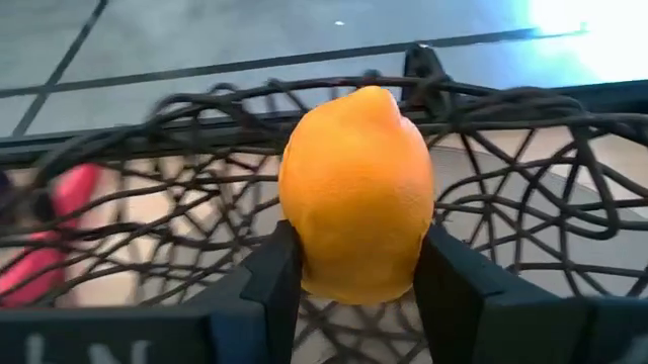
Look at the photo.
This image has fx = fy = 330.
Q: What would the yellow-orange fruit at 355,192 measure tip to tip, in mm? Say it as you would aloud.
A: sixty-four millimetres
